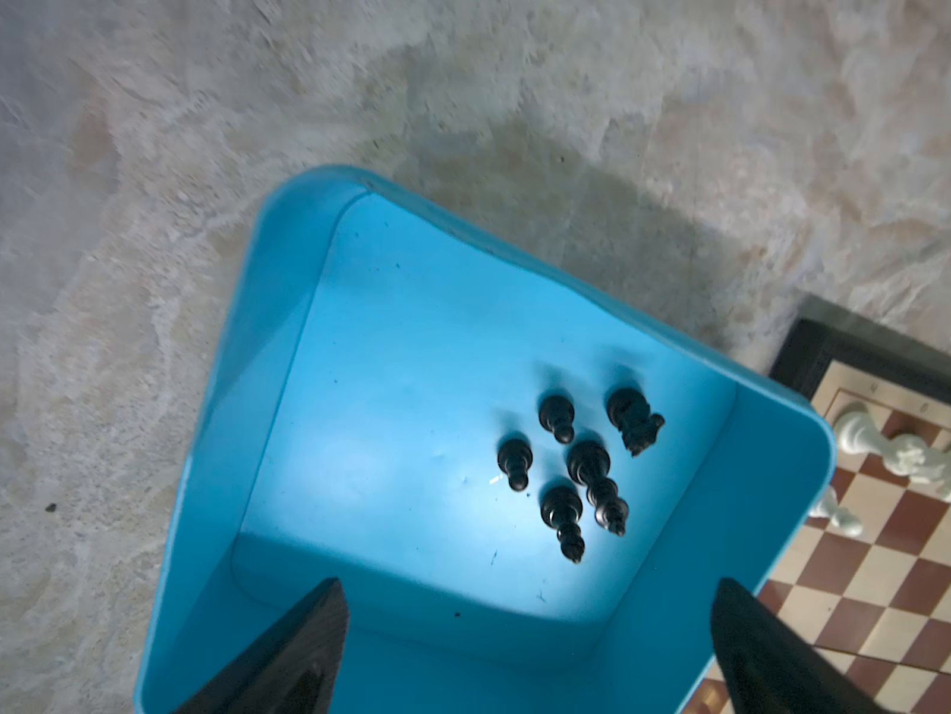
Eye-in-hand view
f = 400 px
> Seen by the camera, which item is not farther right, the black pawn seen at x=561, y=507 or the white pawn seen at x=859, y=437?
the black pawn
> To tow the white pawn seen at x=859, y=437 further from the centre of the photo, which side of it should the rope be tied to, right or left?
right
